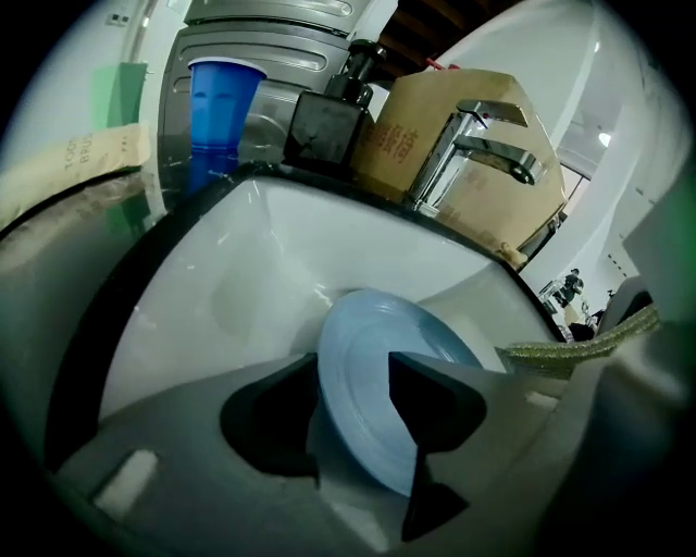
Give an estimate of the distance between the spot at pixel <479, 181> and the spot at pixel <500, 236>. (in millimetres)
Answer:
234
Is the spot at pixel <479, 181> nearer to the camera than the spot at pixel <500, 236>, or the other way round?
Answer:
spot at pixel <479, 181>
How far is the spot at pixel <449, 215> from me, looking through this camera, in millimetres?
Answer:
316
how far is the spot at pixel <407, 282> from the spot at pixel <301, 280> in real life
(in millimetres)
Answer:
153
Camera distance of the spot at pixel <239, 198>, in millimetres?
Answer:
103
